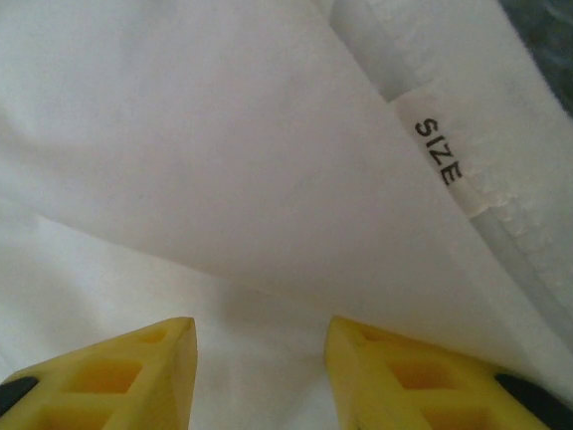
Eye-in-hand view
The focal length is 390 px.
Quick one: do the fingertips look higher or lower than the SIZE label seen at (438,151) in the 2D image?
In the 2D image, the fingertips appear lower than the SIZE label seen at (438,151).
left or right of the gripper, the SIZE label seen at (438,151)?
Going by the photo, right.
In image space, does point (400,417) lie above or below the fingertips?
In the photo, point (400,417) is below the fingertips.
